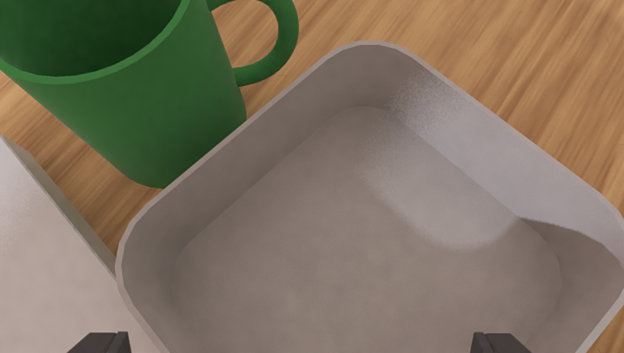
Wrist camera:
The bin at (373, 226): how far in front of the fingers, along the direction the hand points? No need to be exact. 11 centimetres.
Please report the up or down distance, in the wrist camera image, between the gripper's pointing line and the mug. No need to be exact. 4 centimetres up.
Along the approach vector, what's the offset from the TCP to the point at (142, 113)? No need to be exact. 9 centimetres.
